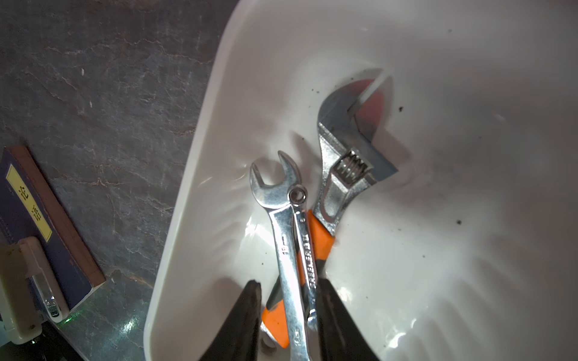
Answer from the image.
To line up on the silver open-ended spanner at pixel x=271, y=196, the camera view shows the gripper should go up.
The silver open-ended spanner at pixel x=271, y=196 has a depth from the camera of 5 inches.
